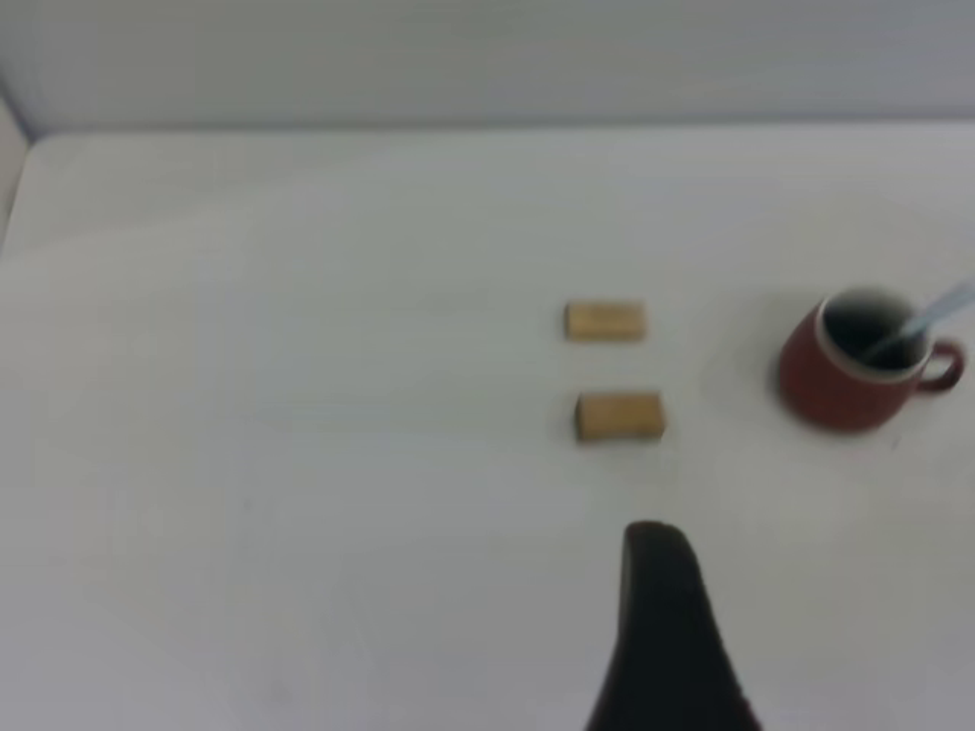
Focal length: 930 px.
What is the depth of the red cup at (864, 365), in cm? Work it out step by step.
Real span ≈ 9.0 cm
Edges: (811, 312), (903, 404)
Apparent span = √((903 - 811)² + (404 - 312)²) = 130 px
Distance = focal length × real span / apparent span = 930 × 9.0 / 130 = 64.4 cm
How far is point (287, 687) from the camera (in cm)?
59.3
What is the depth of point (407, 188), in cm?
80.5
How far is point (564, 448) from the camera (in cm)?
68.3
